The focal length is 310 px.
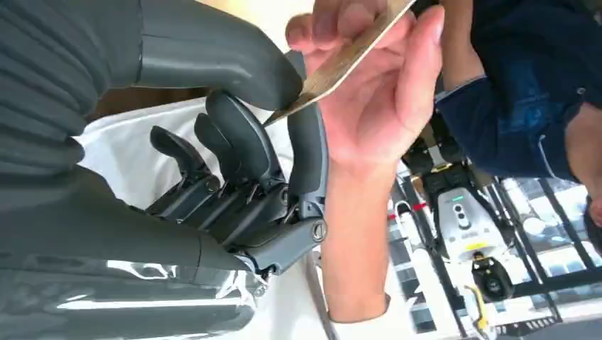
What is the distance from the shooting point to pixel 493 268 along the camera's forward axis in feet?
5.125

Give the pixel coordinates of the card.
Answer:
(341, 59)
